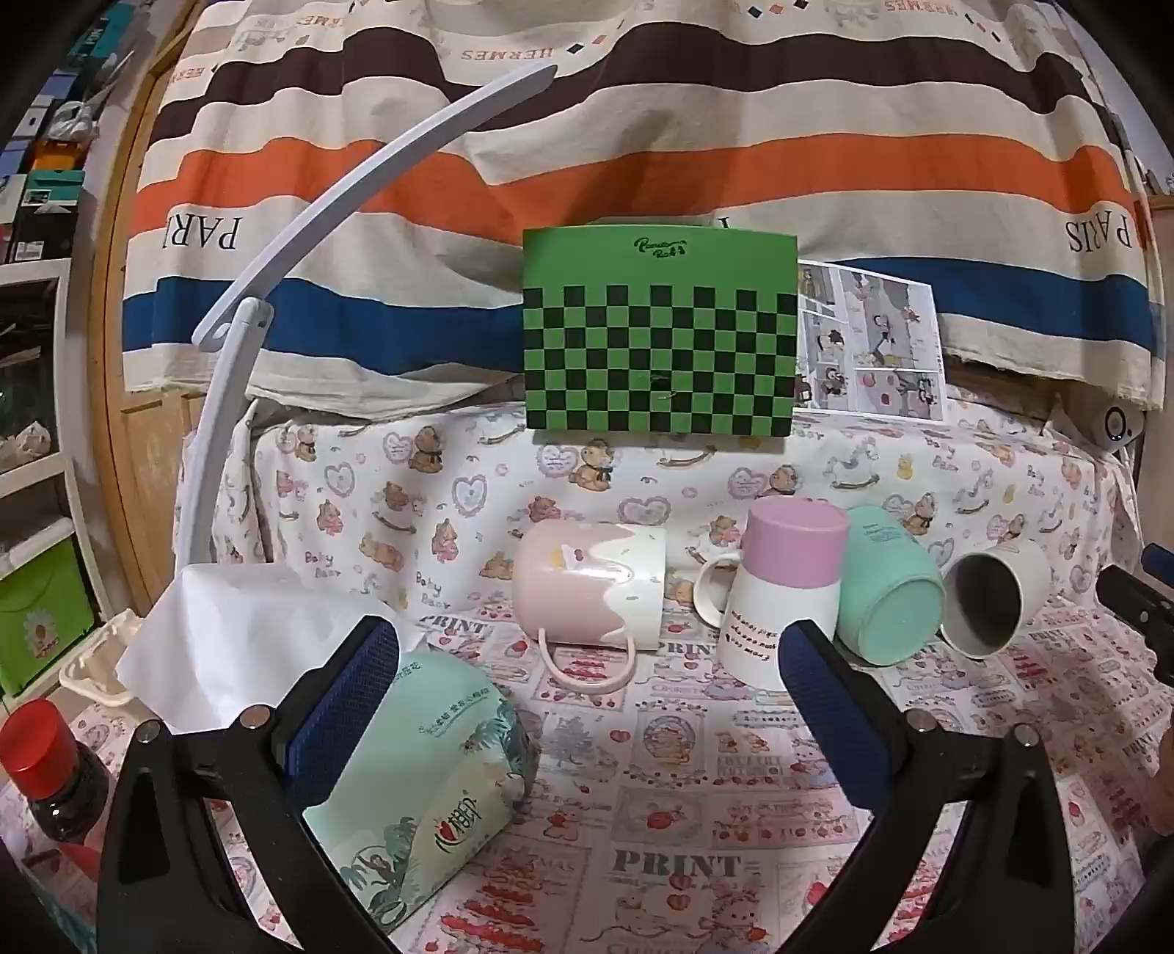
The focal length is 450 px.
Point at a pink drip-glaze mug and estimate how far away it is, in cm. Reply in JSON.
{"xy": [590, 593], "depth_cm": 25.9}
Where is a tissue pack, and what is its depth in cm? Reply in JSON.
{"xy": [434, 769], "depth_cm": 14.6}
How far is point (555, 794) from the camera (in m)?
0.18
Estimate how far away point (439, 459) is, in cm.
33.0
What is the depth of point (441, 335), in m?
0.33
